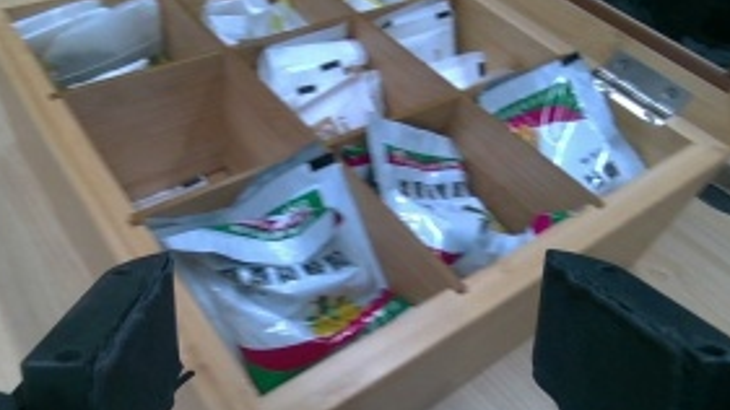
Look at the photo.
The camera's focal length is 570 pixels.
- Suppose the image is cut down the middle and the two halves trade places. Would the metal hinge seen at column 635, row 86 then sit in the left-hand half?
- yes
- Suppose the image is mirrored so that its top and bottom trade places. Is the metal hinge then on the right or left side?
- right
